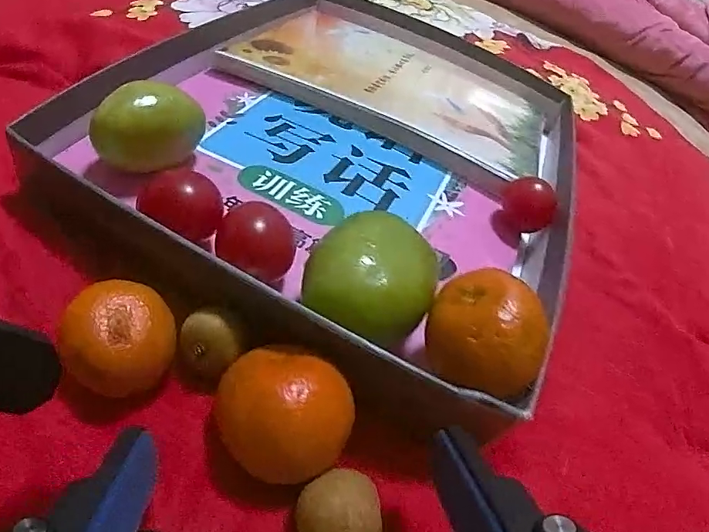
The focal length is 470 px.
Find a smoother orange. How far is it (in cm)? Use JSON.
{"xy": [282, 410], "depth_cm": 12.5}
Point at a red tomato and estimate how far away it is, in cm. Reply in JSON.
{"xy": [256, 236], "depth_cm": 15.8}
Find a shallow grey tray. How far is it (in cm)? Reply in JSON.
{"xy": [402, 389], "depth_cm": 13.6}
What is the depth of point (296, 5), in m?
0.319
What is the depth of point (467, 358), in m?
0.129
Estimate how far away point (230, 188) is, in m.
0.204
